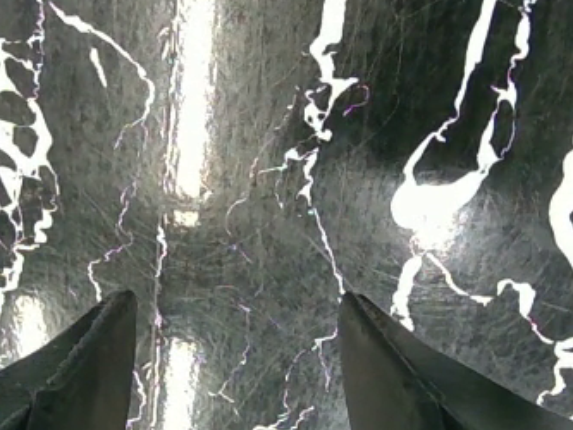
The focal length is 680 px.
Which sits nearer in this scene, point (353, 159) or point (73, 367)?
point (73, 367)

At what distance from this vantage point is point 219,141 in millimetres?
192

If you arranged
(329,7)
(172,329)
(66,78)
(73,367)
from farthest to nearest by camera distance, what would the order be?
(172,329)
(66,78)
(329,7)
(73,367)

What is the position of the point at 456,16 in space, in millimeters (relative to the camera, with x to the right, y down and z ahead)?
(40, -47, 164)

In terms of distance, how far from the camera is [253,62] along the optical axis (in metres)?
0.180

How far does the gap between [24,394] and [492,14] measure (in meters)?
0.132

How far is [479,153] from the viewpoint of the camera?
176mm

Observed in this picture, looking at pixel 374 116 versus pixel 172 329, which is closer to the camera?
pixel 374 116

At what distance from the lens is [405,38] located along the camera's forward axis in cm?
16.8

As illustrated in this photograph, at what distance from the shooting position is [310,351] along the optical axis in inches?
8.53

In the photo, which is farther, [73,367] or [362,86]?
[362,86]

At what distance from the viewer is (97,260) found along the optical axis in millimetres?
221

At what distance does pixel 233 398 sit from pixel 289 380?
0.024 metres

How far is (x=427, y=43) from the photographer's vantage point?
168 mm

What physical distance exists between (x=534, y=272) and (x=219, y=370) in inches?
4.19

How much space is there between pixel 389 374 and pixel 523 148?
94 mm

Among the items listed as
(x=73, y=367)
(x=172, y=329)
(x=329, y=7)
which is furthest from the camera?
(x=172, y=329)

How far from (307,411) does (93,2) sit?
0.146m

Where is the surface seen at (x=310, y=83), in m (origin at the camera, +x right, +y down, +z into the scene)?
(0.006, -0.035, 0.179)

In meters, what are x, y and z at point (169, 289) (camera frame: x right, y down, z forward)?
(-0.039, 0.025, 0.219)

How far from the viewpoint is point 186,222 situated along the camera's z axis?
0.678 ft

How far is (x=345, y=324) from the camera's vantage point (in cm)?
14.6

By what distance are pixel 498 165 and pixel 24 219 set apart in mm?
150
